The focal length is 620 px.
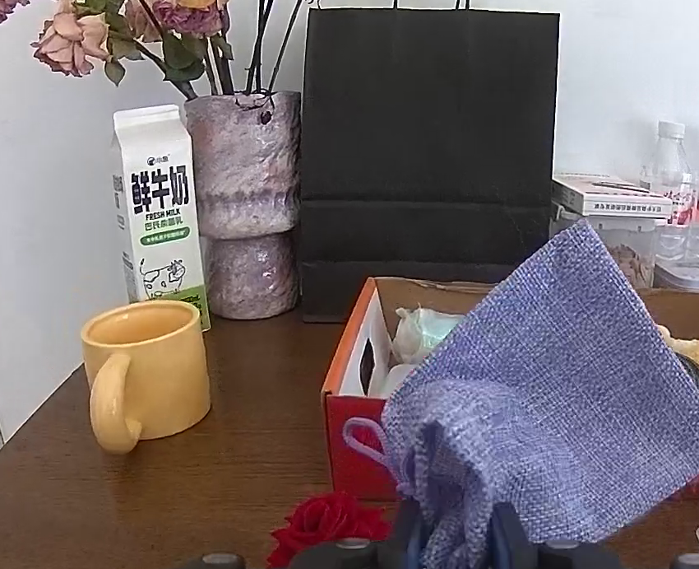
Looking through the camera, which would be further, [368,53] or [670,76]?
[670,76]

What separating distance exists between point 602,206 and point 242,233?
35.9 centimetres

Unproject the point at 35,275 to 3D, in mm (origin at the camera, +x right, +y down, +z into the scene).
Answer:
(-452, -26, 801)

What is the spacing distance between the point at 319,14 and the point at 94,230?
40.7 cm

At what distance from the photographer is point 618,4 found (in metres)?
0.634

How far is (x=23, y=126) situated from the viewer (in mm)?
746

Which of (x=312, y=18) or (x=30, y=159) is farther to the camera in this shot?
(x=30, y=159)

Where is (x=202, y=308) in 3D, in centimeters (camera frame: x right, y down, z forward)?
(-15.5, 2.2, 63.4)

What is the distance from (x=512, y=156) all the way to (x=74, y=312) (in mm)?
612

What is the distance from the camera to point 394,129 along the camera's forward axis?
1.978ft

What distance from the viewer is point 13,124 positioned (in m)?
0.747

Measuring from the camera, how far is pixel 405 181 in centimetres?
61.5

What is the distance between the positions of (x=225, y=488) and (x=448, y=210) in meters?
0.366

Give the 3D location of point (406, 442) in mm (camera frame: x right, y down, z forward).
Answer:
(13, 38, 143)

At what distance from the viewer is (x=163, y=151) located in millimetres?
575

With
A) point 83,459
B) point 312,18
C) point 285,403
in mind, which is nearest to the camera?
point 83,459

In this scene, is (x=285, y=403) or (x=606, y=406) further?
(x=285, y=403)

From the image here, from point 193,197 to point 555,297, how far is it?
0.482 meters

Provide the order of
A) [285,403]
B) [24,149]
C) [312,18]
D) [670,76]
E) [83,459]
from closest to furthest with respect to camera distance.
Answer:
[83,459] → [285,403] → [312,18] → [670,76] → [24,149]

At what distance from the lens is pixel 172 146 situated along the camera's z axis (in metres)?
0.580

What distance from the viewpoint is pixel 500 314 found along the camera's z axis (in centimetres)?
18.3

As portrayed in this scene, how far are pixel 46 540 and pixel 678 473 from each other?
1.130 ft

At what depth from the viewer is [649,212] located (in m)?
0.548
